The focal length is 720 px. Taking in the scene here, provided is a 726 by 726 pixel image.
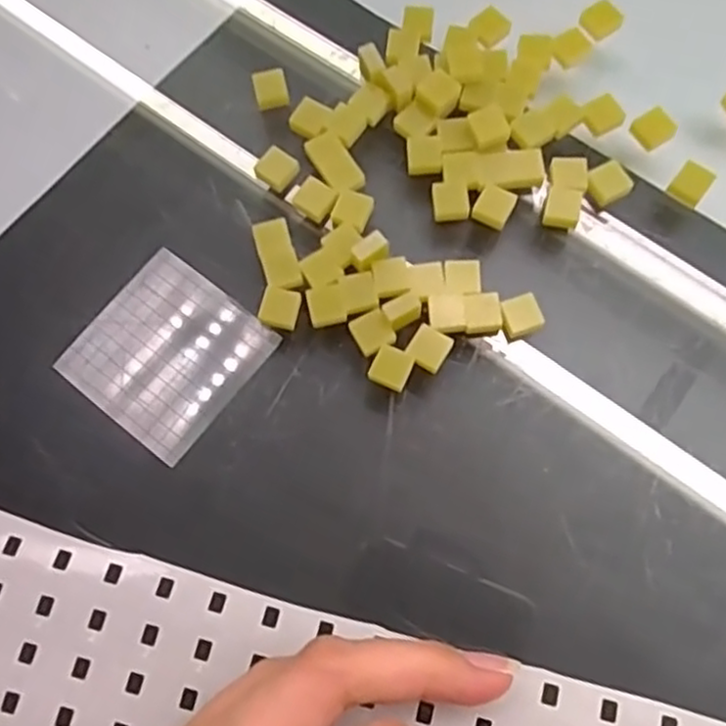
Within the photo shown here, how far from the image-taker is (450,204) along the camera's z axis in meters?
0.22

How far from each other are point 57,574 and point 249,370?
2397 millimetres

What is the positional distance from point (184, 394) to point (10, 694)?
2.39 meters

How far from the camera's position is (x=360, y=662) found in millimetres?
160

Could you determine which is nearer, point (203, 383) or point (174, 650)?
point (174, 650)

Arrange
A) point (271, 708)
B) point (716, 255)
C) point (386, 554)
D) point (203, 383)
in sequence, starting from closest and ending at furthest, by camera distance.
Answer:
point (271, 708) → point (386, 554) → point (716, 255) → point (203, 383)

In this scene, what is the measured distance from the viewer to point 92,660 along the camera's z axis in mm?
185

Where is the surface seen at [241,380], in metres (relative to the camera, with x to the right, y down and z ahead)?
(-0.441, 0.062, 2.598)

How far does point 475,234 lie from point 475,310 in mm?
36

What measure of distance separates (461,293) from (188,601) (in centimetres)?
11.3

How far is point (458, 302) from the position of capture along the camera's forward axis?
0.21m

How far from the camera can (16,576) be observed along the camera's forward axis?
191mm

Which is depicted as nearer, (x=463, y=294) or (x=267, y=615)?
(x=267, y=615)

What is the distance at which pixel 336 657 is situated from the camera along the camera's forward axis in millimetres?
159

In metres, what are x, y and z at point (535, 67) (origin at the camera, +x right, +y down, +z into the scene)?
(0.055, -0.095, 0.231)

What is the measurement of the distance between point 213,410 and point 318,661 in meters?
2.54

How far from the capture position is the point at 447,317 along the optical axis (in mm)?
207

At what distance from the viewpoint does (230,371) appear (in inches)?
100.05

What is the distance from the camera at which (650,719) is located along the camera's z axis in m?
0.18

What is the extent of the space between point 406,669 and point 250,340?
240.7cm

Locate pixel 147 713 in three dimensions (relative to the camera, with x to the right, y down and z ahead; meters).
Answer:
(-0.054, 0.088, 0.180)

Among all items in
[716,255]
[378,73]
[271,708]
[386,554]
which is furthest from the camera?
[716,255]

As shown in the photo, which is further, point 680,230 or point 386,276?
point 680,230
